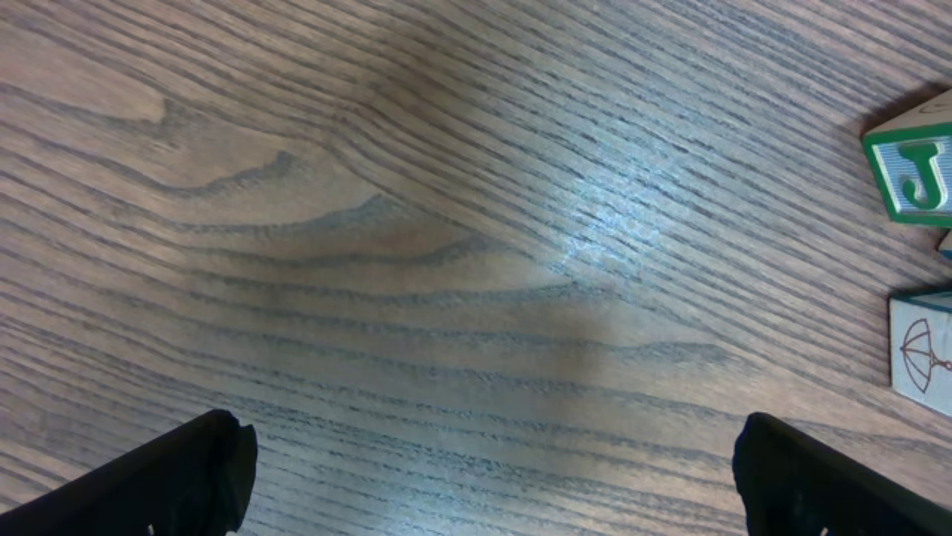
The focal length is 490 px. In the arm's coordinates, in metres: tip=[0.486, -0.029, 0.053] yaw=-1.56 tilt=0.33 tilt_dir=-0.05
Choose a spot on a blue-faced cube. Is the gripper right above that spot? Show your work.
Blue-faced cube: at (908, 143)
Spot straight below the gripper: (470, 352)
Offset right in the picture: about 0.114 m
Offset up in the picture: about 0.064 m
Picture right, in the arm's axes = (cos(yaw), sin(yaw)) = (cos(-1.56), sin(-1.56)) = (0.011, -1.000)
Picture up, in the arm's axes = (-sin(yaw), cos(yaw)) = (1.000, 0.011)
Move = offset right * picture right + offset up * picture up = 0.114 * (0.011, -1.000) + 0.064 * (1.000, 0.011) = (0.065, -0.113) m
Target = tip + move = (0.486, -0.029) + (0.065, -0.113) = (0.551, -0.142) m
Length of the move = sqrt(0.065^2 + (-0.113)^2) = 0.130 m
Lined up (within 0.02 m)? 0.130 >= 0.02, so no
